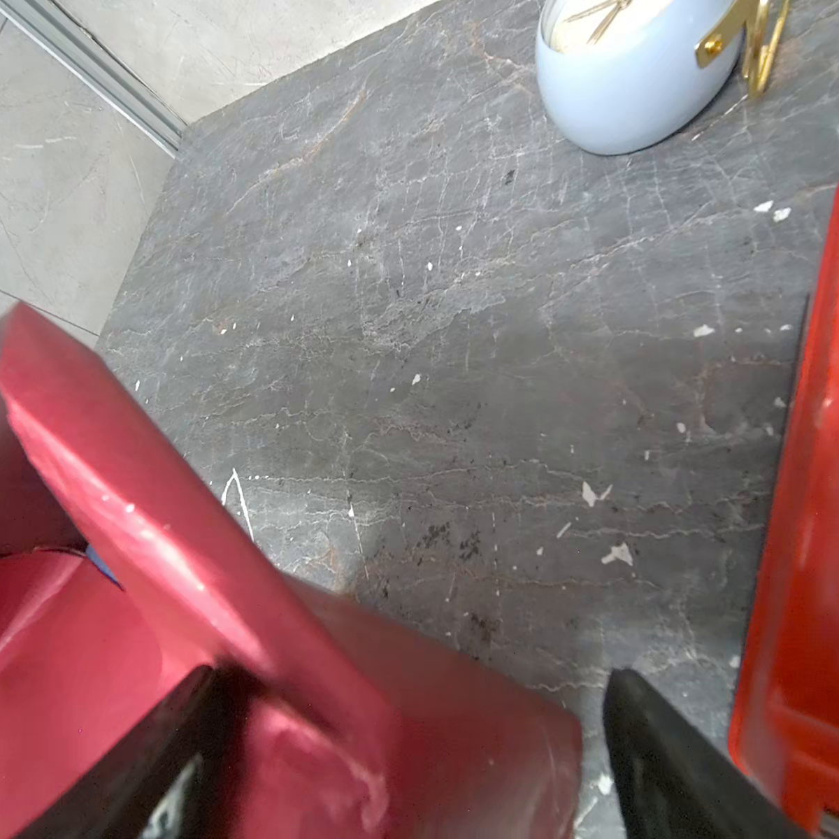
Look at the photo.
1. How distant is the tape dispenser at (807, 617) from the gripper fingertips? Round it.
Measured at the fingertips, my distance to the tape dispenser at (807, 617) is 9 centimetres.
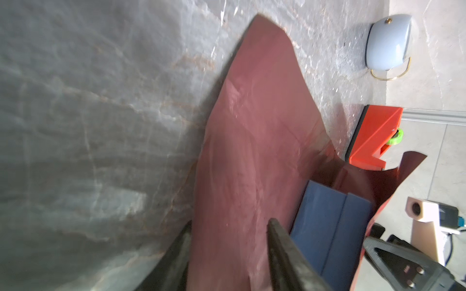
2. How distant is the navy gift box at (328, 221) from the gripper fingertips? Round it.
Measured at the fingertips, my distance to the navy gift box at (328, 221) is 18 centimetres.
